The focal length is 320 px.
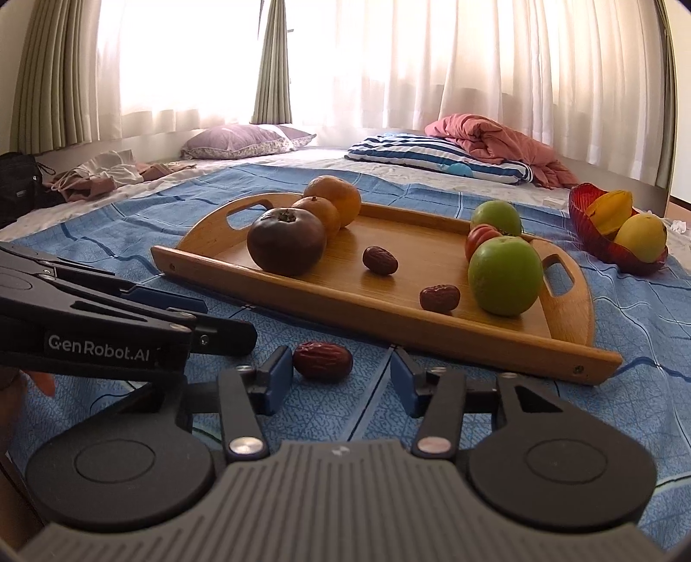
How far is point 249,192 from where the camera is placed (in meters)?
0.51

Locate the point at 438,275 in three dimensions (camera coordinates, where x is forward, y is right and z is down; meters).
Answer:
(0.273, 0.085, 0.000)

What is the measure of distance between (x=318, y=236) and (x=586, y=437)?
0.22 m

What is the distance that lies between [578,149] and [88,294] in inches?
71.42

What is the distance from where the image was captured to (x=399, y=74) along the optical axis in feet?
4.73

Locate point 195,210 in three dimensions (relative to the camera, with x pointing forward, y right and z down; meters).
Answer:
(0.446, -0.220, -0.098)

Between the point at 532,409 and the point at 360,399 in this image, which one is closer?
the point at 532,409

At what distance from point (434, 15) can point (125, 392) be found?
6.082 feet

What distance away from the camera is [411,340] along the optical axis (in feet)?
0.62

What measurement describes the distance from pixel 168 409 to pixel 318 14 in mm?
2022

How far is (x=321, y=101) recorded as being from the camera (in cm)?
163.3

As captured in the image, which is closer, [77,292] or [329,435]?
[77,292]

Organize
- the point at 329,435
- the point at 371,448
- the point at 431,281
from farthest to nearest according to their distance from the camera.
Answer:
the point at 431,281, the point at 329,435, the point at 371,448

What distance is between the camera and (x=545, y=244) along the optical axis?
0.31m

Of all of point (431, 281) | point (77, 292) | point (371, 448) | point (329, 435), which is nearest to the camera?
point (371, 448)

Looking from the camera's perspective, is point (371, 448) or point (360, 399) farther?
point (360, 399)

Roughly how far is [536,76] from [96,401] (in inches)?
71.71

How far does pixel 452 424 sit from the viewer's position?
63 millimetres

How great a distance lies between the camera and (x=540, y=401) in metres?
0.07

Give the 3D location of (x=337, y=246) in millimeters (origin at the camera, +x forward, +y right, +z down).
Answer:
(324, -4, -29)

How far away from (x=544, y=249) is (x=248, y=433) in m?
0.35

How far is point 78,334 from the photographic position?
67 mm

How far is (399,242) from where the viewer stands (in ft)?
1.12
